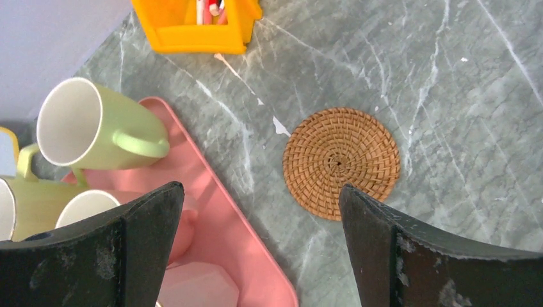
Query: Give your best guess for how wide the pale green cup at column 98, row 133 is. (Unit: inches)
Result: 2.9
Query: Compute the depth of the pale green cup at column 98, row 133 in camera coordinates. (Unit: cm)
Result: 22.9
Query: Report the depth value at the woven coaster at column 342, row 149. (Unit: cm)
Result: 26.1
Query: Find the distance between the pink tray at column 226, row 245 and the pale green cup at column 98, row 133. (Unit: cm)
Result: 15.9
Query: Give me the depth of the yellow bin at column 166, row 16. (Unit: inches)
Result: 12.7
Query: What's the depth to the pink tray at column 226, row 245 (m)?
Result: 0.286
